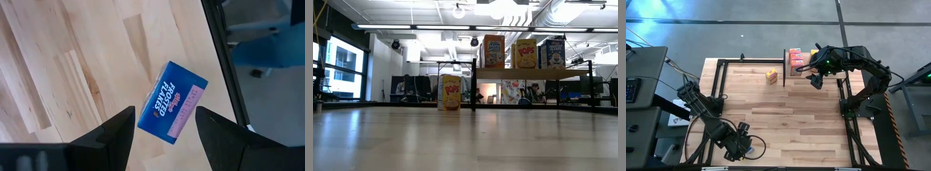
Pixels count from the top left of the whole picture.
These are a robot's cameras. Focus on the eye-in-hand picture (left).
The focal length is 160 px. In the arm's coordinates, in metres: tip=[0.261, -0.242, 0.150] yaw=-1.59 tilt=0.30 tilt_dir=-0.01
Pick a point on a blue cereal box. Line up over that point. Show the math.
Blue cereal box: at (172, 101)
Going straight down, the gripper lands at: (164, 104)
Offset right in the image: about 0.008 m
Offset up in the image: about 0.003 m
Image right, in the arm's axes = (cos(yaw), sin(yaw)) = (cos(-1.59), sin(-1.59)) = (-0.019, -1.000)
Image up, in the arm's axes = (-sin(yaw), cos(yaw)) = (1.000, -0.019)
Move = offset right * image right + offset up * image up = 0.008 * (-0.019, -1.000) + 0.003 * (1.000, -0.019) = (0.003, -0.008) m
Target = tip + move = (0.261, -0.242) + (0.003, -0.008) = (0.264, -0.250) m
Distance to move = sqrt(0.003^2 + (-0.008)^2) = 0.009 m
Lined up before the move (within 0.02 m)? 0.009 < 0.02, so yes
